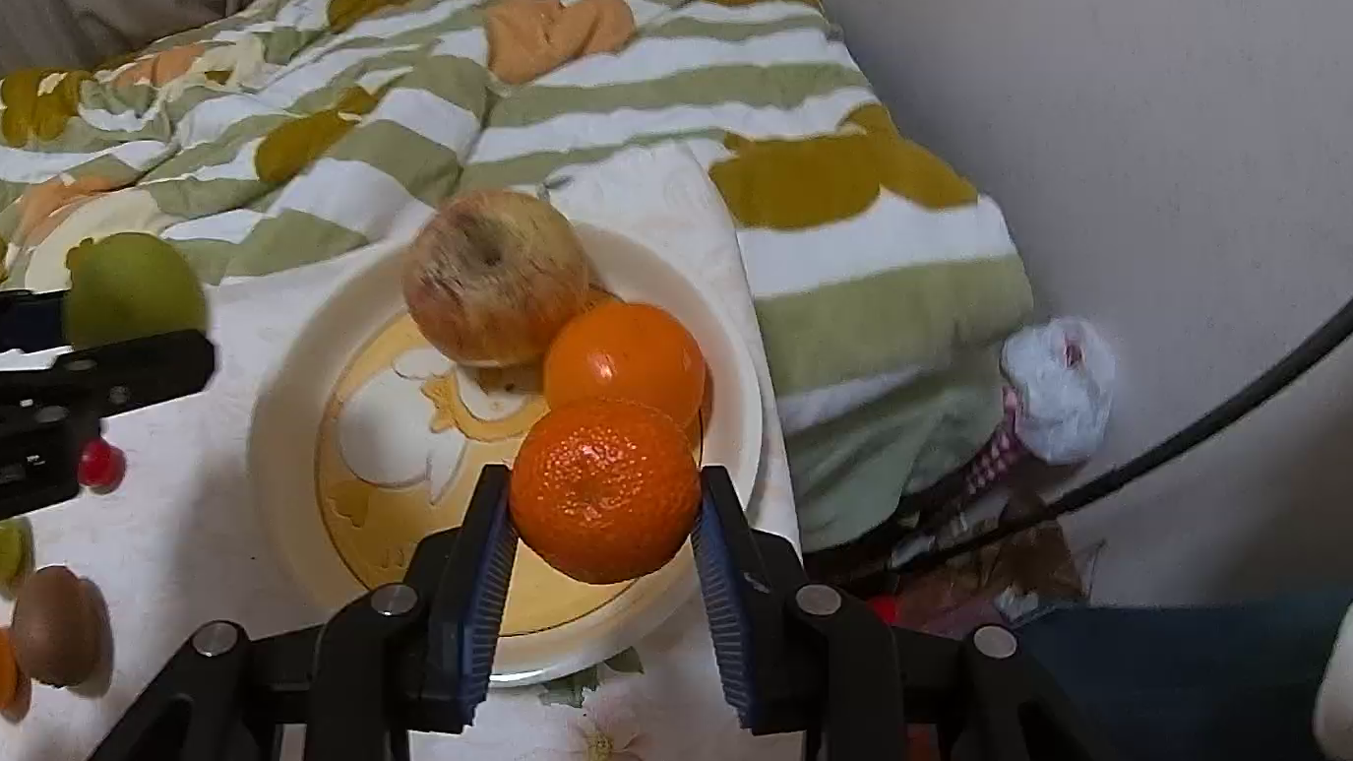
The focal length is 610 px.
Operator: Pulled directly away from the camera, would the smooth bright orange seen at 624,363 lead the way ahead of the dimpled orange mandarin seen at 604,491?
A) yes
B) no
Robot: A
Operator: To push the tiny red cherry-like fruit seen at 99,465 off the nearer of the photo's left and right edges, which side of it do I poke, left or right?
A) right
B) left
Robot: A
Operator: If this scene were split into depth-ordered layers for compositing, would the layer for the dimpled orange mandarin seen at 604,491 sit above the layer for the smooth bright orange seen at 624,363?
A) yes
B) no
Robot: A
Operator: Sorting by position in the frame with the highest in the image listed first, which of the dimpled orange mandarin seen at 604,491 or the smooth bright orange seen at 624,363 comes first?
A) the smooth bright orange
B) the dimpled orange mandarin
Robot: A
Operator: Which half of the photo would a careless crop have to discard to lose the tiny red cherry-like fruit seen at 99,465, right or left?
A) left
B) right
Robot: A
